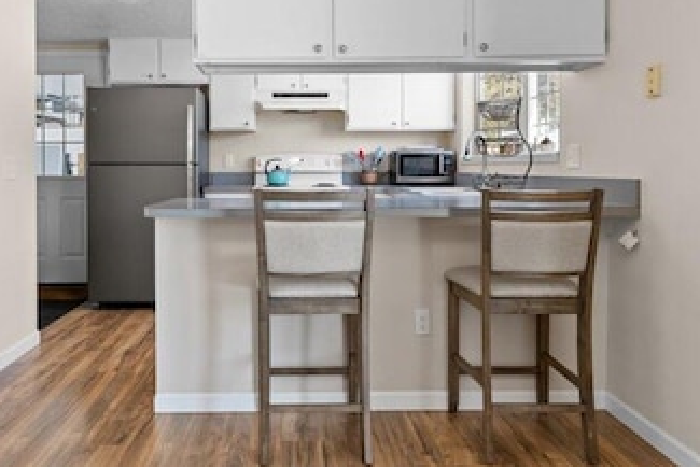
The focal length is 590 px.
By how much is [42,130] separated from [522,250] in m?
4.29

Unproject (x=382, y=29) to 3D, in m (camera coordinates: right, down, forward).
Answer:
(0.14, -0.92, 2.60)

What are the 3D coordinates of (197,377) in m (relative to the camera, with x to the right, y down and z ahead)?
(-0.69, 0.62, 2.64)

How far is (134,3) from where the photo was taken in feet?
11.7

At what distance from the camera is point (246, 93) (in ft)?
15.1

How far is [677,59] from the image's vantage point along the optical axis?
223cm

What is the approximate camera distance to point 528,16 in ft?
8.68

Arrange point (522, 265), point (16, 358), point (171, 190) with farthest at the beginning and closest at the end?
point (171, 190) → point (16, 358) → point (522, 265)

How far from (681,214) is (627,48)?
0.74 m

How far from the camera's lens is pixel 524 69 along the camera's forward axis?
287cm

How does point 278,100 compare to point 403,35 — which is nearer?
point 403,35

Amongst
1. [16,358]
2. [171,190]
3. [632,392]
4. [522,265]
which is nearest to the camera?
[522,265]

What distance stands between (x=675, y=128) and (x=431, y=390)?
144cm

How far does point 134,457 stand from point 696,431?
198 centimetres

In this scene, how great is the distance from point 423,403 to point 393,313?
16.2 inches

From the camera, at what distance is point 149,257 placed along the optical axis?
4390mm

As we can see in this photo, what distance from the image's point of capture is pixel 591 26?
2.66m

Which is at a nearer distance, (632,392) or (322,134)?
(632,392)

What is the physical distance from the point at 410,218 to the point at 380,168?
7.73ft

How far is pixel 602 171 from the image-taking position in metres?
2.76

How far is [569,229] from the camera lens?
2231 mm

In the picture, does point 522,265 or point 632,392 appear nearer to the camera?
point 522,265

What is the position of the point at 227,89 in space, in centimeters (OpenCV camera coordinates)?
(-100, -117, 461)
